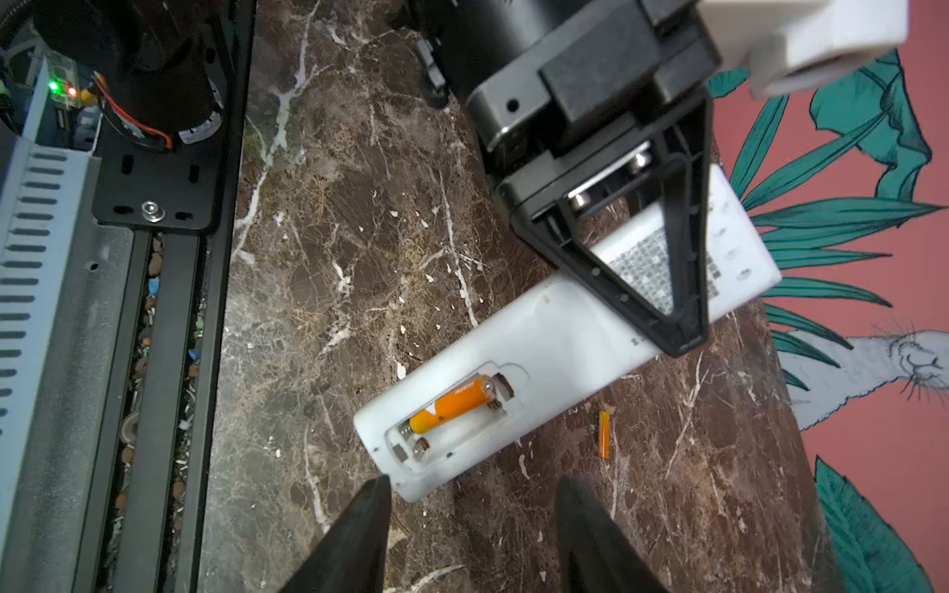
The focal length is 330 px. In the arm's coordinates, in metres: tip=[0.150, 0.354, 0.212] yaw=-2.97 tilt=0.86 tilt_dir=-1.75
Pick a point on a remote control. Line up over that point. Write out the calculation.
Remote control: at (544, 349)
Going straight down, the gripper lands at: (414, 471)
Gap right in the picture ≈ 0.039 m
Gap up in the picture ≈ 0.046 m
Picture right, in the arm's axes = (cos(yaw), sin(yaw)) = (cos(-2.97), sin(-2.97)) = (-0.985, -0.171)
Picture up, in the arm's axes = (-sin(yaw), cos(yaw)) = (0.171, -0.985)
Move = gap right × picture right + gap up × picture up = 0.039 × (-0.985, -0.171) + 0.046 × (0.171, -0.985) = (-0.031, -0.052) m
Goal = tip + move = (0.150, 0.354) + (-0.031, -0.052) = (0.119, 0.302) m
Length of the move = √((-0.031)² + (-0.052)²) = 0.061 m
Lined up already (within 0.02 m)? 0.061 ≥ 0.02, so no
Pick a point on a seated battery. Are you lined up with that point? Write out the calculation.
Seated battery: at (451, 403)
Going straight down, the gripper lands at: (414, 471)
Gap right in the picture ≈ 0.010 m
Gap up in the picture ≈ 0.027 m
Picture right, in the arm's axes = (cos(yaw), sin(yaw)) = (cos(-2.97), sin(-2.97)) = (-0.985, -0.171)
Picture up, in the arm's axes = (-sin(yaw), cos(yaw)) = (0.171, -0.985)
Move = gap right × picture right + gap up × picture up = 0.010 × (-0.985, -0.171) + 0.027 × (0.171, -0.985) = (-0.005, -0.028) m
Goal = tip + move = (0.150, 0.354) + (-0.005, -0.028) = (0.145, 0.326) m
Length of the move = √((-0.005)² + (-0.028)²) = 0.028 m
Lined up (within 0.02 m)? 0.028 ≥ 0.02, so no
